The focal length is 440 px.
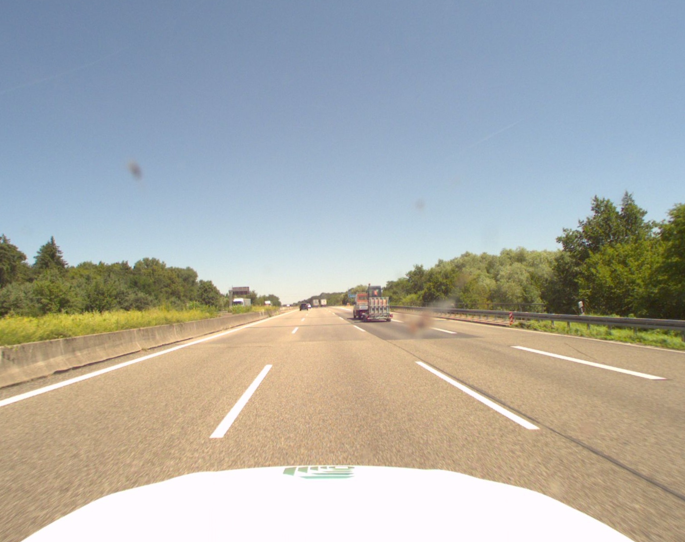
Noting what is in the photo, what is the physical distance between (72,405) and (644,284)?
77.5 feet

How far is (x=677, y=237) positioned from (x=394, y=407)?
17.7 meters

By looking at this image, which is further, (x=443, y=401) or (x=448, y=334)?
(x=448, y=334)

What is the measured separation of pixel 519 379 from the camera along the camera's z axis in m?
8.61

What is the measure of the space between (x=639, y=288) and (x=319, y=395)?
2085 centimetres

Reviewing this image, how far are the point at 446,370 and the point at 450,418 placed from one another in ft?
13.5

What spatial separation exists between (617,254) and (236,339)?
21.0 metres

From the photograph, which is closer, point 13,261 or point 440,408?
point 440,408

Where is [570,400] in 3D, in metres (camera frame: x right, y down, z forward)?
(3.39, 1.95, 6.77)

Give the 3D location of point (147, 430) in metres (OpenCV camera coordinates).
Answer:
(-2.43, 1.95, 5.16)

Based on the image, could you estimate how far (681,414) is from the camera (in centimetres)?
589

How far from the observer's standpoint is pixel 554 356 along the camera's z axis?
1187 cm

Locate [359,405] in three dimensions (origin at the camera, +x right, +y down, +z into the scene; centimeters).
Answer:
(22, 197, 642)

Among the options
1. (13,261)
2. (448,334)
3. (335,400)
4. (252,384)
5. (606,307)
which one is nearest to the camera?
(335,400)

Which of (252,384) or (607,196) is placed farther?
(607,196)

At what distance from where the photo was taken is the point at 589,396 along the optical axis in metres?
6.99

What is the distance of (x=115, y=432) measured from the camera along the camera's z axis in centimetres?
509

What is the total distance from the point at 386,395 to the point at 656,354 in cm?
904

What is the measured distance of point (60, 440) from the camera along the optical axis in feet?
15.7

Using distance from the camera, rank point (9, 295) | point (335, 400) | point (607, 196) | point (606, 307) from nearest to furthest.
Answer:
point (335, 400)
point (606, 307)
point (607, 196)
point (9, 295)

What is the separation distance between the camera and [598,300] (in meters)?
24.8

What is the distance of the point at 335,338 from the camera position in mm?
18859

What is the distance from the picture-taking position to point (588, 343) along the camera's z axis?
15130 mm
